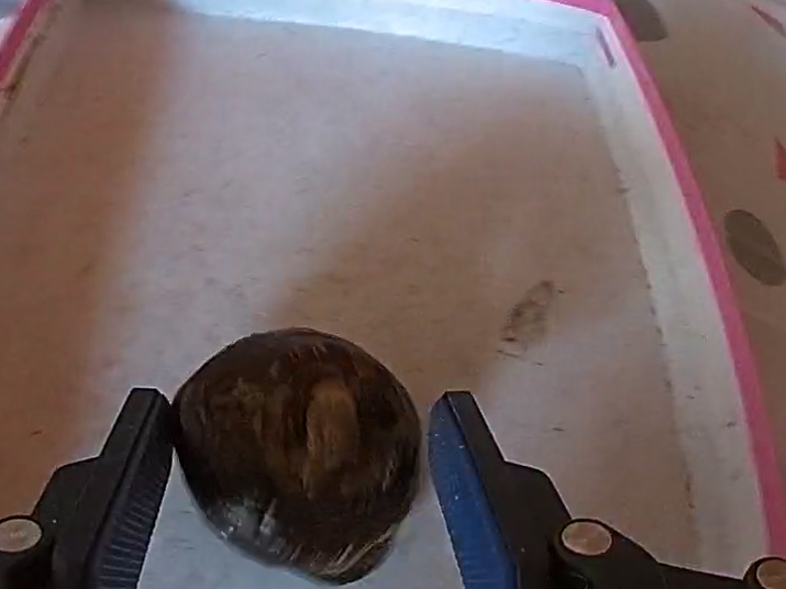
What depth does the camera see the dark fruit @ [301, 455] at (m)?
0.11 meters
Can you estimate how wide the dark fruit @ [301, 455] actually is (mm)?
46 millimeters
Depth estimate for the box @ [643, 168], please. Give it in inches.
7 inches
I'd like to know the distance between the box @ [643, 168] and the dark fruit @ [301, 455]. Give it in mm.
136 millimeters
